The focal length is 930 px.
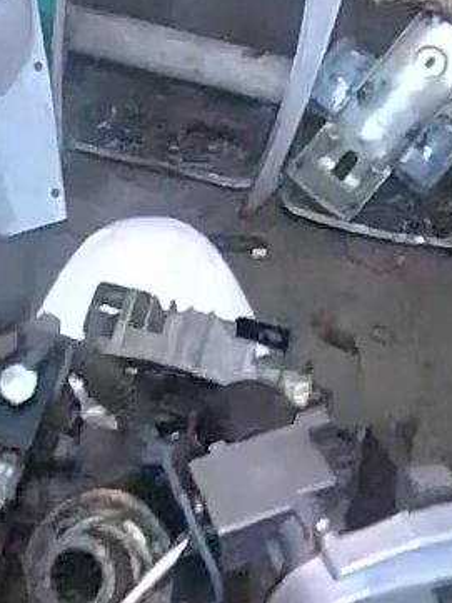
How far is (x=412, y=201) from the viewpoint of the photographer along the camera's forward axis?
153.9 centimetres

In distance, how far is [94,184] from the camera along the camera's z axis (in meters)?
1.538

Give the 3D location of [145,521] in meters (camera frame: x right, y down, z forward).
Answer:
(-0.030, 0.079, 0.347)

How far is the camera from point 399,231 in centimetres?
151.5

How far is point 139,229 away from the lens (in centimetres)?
82.7

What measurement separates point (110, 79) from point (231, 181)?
29.4 cm

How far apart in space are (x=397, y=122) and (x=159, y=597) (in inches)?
50.45

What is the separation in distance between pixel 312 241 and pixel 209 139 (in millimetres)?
262

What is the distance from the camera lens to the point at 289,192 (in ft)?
4.952

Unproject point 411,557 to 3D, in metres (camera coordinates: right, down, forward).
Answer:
(0.055, 0.075, 0.290)

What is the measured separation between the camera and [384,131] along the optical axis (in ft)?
5.015

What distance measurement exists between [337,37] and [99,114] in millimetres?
428

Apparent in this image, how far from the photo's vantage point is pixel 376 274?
148.5cm

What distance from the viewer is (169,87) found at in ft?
5.252

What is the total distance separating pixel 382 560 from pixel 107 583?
0.081m

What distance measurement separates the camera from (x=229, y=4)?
1553 mm

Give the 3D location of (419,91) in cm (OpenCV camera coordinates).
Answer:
(31.6, -34.4, 150.8)
